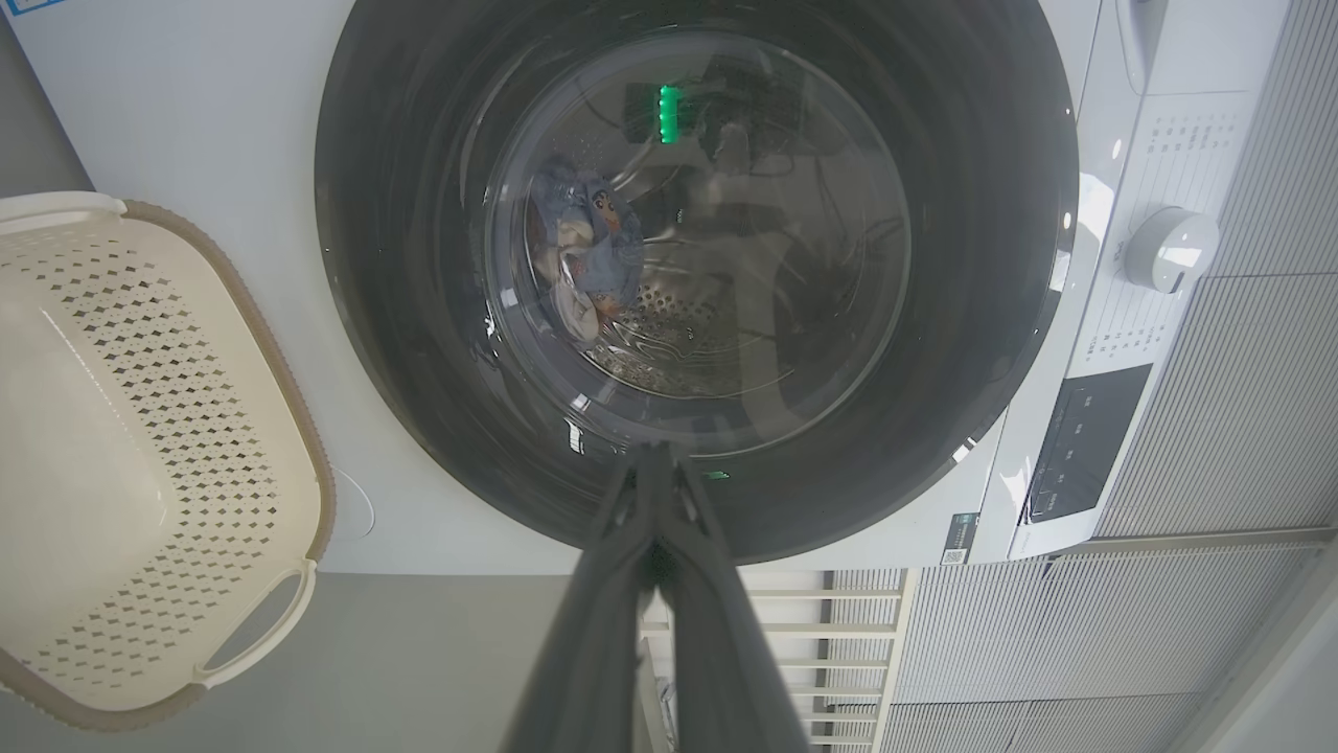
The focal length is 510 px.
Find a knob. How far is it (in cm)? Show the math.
Position in the image: (1173, 244)
Opposite edges: (1157, 290), (1185, 209)
Size in pixels = sqrt((1185 - 1157)^2 + (290 - 209)^2) = 86 px
Physical size: about 5.5 cm
Distance from the camera = focal length * physical size / size in pixels = 510 * 5.5 / 86 = 32.6 cm
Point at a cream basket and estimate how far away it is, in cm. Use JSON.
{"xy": [169, 498], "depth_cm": 42.0}
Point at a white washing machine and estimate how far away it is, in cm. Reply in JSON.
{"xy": [913, 404], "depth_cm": 37.1}
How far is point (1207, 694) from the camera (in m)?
1.967
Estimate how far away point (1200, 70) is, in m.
0.280
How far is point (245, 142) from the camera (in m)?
0.330
